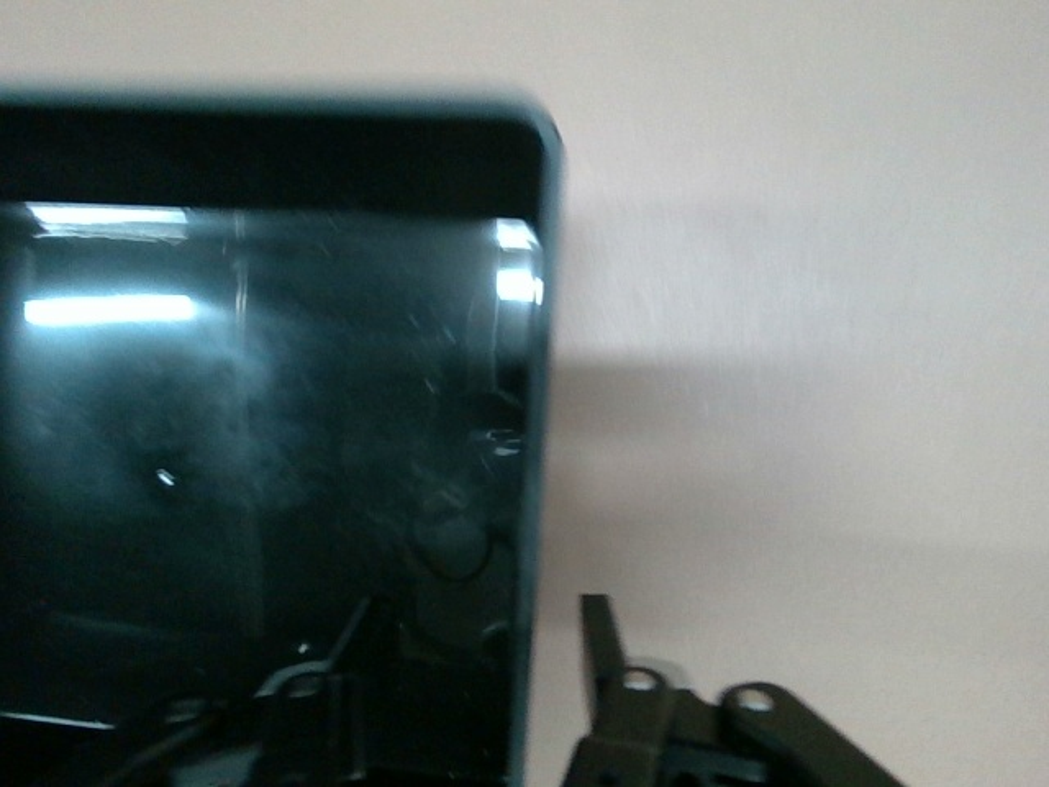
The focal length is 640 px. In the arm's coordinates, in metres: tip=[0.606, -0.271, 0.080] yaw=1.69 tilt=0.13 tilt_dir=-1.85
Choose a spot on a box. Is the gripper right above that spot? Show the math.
Box: at (541, 330)
Going straight down, the gripper lands at: (521, 541)
Gap right in the picture ~ 0.015 m
Gap up in the picture ~ 0.076 m
Picture right, in the arm's axes = (cos(yaw), sin(yaw)) = (cos(1.69), sin(1.69)) = (-0.119, 0.993)
Picture up, in the arm's axes = (-sin(yaw), cos(yaw)) = (-0.993, -0.119)
Move = gap right * picture right + gap up * picture up = 0.015 * (-0.119, 0.993) + 0.076 * (-0.993, -0.119) = (-0.077, 0.006) m
Goal = tip + move = (0.606, -0.271) + (-0.077, 0.006) = (0.529, -0.265) m
Distance to move = sqrt((-0.077)**2 + 0.006**2) = 0.077 m
Lined up (within 0.02 m)? 0.077 >= 0.02, so no
